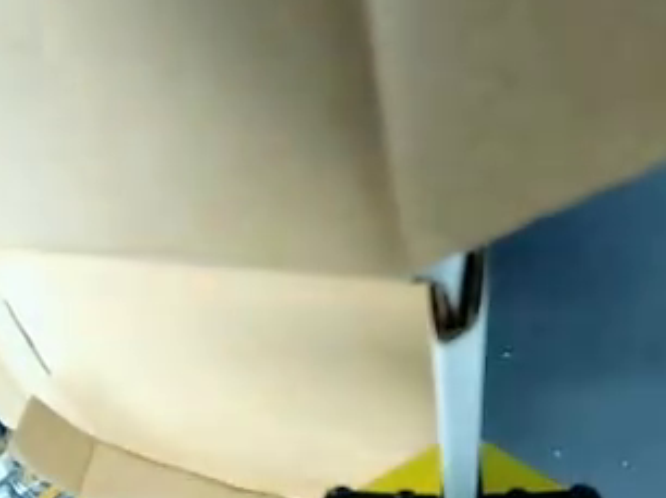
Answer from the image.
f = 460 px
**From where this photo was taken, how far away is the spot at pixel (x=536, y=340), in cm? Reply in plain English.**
From where the picture was taken, the spot at pixel (x=536, y=340) is about 15.0 cm away.

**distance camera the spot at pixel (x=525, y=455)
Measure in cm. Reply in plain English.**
The camera is separated from the spot at pixel (x=525, y=455) by 16.3 cm.

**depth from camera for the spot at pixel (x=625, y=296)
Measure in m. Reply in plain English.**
Relative to the camera, the spot at pixel (x=625, y=296) sits at a depth of 0.132 m.

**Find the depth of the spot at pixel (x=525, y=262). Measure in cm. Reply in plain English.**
From the viewpoint of this photo, the spot at pixel (x=525, y=262) is 14.6 cm away.

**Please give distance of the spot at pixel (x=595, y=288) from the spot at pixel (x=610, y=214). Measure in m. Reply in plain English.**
The segment joining the spot at pixel (x=595, y=288) and the spot at pixel (x=610, y=214) has a length of 0.027 m.

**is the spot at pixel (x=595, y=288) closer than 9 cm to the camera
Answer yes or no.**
No.

